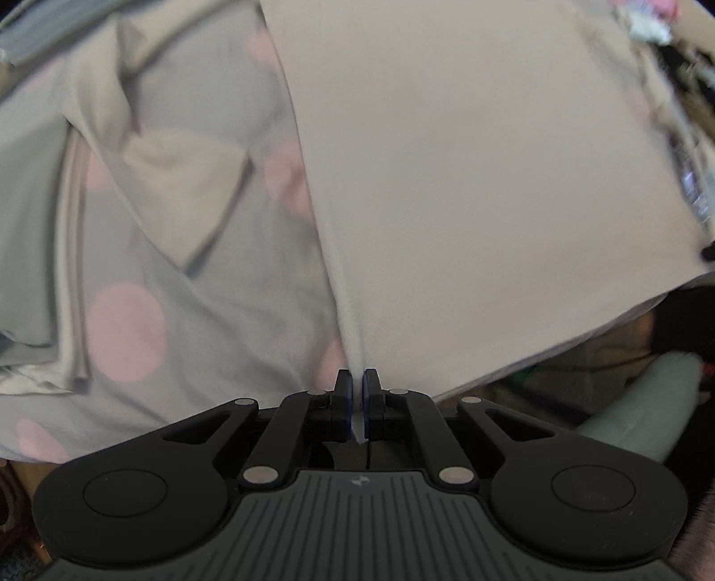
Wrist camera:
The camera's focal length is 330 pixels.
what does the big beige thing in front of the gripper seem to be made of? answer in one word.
fabric
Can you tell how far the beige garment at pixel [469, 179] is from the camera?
22.2 centimeters
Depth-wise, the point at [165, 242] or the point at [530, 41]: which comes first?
the point at [165, 242]
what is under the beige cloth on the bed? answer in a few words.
a grey sheet with pink dots
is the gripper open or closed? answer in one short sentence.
the gripper is nearly closed, with its fingertips pinching the edge of the cloth.
